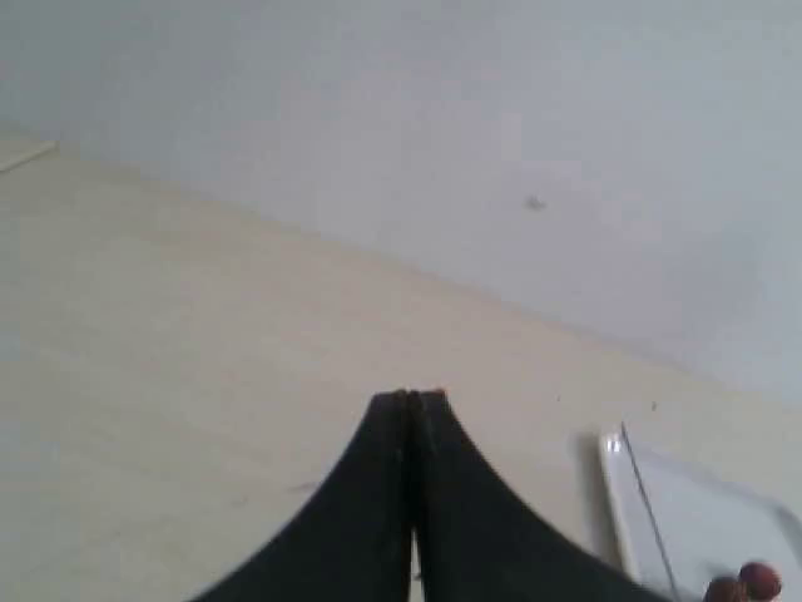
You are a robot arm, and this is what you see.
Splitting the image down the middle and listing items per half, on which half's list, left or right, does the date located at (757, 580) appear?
Right.

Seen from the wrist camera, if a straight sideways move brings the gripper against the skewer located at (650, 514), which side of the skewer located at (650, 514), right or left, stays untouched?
Right.

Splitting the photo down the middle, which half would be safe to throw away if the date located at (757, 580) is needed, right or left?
Left.

